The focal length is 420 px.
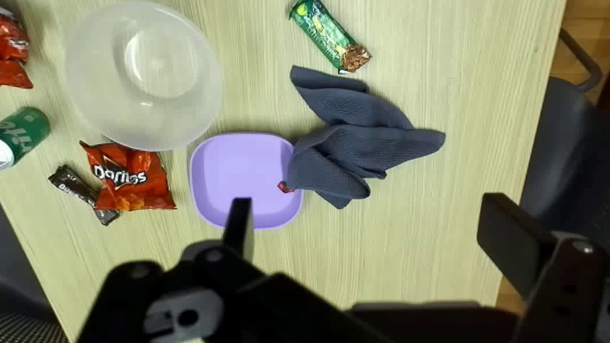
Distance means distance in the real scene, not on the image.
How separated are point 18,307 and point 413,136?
48.77 inches

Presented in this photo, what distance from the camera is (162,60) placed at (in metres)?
0.612

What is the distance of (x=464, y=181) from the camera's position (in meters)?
0.732

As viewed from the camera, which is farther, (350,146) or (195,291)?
(350,146)

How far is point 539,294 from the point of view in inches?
3.75

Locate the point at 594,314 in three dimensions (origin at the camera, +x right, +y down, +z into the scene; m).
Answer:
(0.059, 0.029, 0.089)

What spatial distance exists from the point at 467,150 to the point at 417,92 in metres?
0.137

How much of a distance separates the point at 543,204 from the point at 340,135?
1.851 ft

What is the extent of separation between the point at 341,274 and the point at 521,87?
45.2 centimetres

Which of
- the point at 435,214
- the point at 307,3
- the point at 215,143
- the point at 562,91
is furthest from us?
the point at 562,91

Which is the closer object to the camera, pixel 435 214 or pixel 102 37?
pixel 102 37

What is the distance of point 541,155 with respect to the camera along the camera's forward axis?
0.915 m

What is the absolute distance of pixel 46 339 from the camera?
1.172m

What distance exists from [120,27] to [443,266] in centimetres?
69.7

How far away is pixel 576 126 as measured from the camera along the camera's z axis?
89.7 cm

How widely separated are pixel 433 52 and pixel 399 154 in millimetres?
162

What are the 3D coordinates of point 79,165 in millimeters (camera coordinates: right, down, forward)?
(-379, -11, 695)

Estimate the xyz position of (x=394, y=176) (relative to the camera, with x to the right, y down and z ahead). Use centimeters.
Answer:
(15.1, 0.8, 72.2)

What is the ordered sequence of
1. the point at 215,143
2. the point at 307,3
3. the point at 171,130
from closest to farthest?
the point at 307,3 → the point at 171,130 → the point at 215,143

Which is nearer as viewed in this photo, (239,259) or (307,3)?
(239,259)

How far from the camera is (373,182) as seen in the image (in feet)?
2.390

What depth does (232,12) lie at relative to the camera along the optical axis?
58.4 centimetres

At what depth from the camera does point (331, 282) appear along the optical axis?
0.843m
